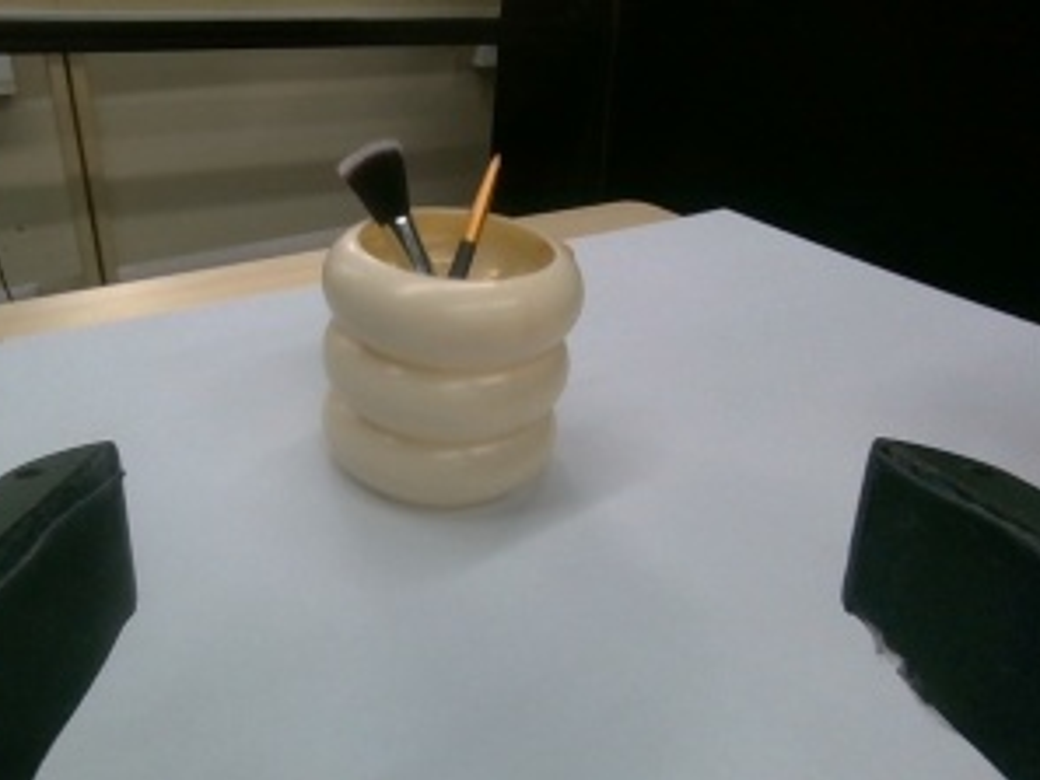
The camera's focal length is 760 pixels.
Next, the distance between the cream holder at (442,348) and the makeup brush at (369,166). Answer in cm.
About 8 cm apart.

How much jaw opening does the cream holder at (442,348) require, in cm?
My estimate is 10 cm.

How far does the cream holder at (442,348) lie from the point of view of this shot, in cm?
Around 27 cm.

